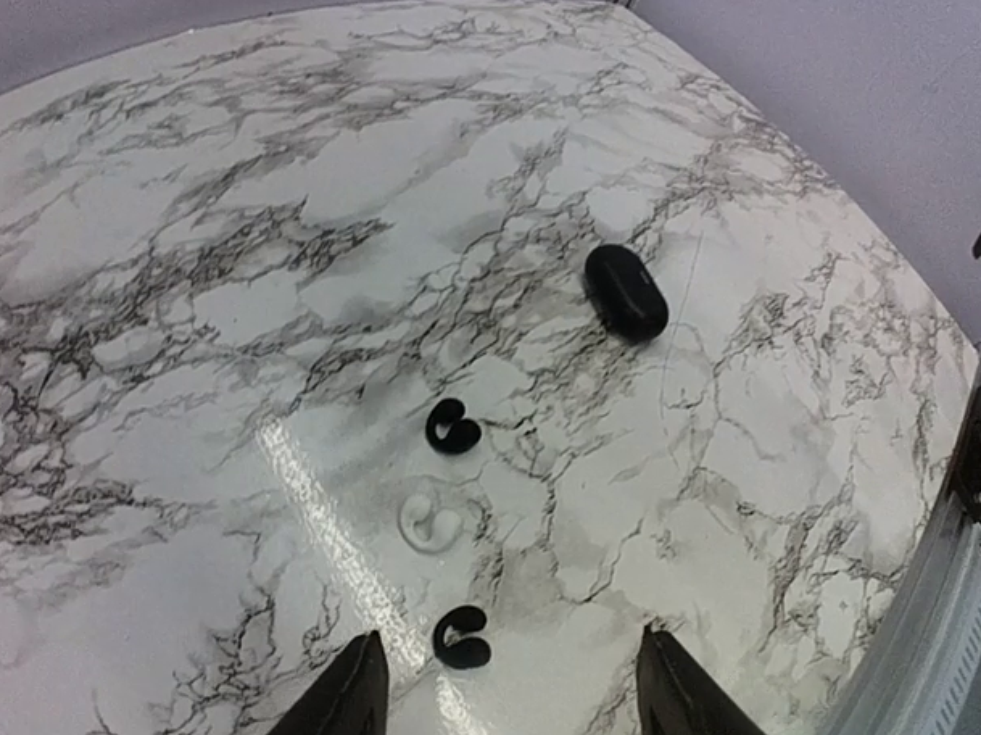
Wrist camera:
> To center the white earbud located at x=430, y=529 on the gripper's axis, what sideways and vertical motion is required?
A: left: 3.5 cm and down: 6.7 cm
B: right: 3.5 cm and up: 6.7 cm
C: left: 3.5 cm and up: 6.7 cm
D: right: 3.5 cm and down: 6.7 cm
A
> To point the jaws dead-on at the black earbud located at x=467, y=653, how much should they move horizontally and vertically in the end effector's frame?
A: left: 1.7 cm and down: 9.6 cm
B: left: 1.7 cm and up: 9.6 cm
A
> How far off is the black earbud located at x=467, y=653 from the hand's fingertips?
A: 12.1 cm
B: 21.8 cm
A
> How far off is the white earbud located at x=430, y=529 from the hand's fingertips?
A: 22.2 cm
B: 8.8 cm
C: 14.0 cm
C
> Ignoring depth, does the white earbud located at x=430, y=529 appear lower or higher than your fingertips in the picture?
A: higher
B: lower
A
